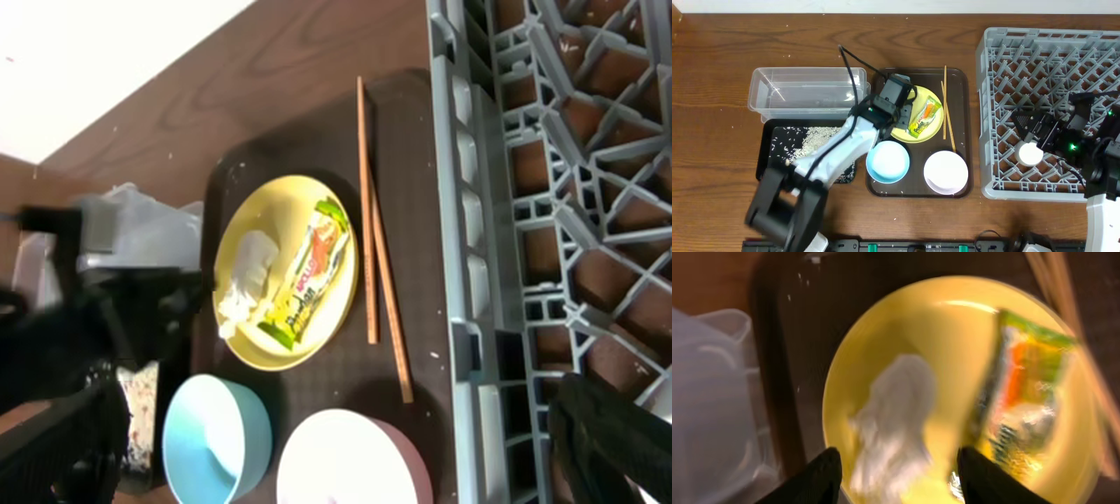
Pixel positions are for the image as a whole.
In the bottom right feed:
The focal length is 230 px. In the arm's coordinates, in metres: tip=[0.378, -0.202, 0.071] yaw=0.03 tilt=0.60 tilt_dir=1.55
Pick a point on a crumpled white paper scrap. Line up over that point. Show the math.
Crumpled white paper scrap: at (896, 420)
Where the gripper would land: (893, 444)
Gap right in the image ≈ 0.001 m
Gap up in the image ≈ 0.014 m
Image right, in the arm's axes = (cos(yaw), sin(yaw)) = (cos(0.03), sin(0.03)) = (1.000, 0.030)
Image up, in the arm's axes = (-sin(yaw), cos(yaw)) = (-0.030, 1.000)
Move = gap right · image right + gap up · image up = 0.001 · (1.000, 0.030) + 0.014 · (-0.030, 1.000) = (0.001, 0.014) m
New position = tip + move = (0.378, -0.202) + (0.001, 0.014) = (0.379, -0.188) m
Distance to move = √(0.001² + 0.014²) = 0.014 m
Lined up before the move (within 0.02 m)? 0.014 < 0.02, so yes
